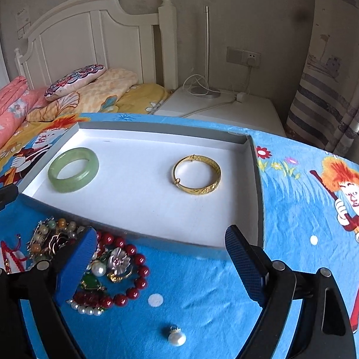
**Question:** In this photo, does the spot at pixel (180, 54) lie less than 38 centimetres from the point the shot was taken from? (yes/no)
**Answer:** No

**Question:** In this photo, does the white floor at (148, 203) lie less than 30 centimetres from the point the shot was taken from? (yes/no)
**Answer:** Yes

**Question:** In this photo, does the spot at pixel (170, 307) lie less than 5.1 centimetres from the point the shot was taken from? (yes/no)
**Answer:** No

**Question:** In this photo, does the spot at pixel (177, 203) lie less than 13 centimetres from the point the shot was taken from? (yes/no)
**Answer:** No

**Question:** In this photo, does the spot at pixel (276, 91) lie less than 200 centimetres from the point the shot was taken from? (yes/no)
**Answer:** Yes

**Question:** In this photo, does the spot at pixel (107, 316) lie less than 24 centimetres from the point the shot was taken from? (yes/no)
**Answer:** Yes

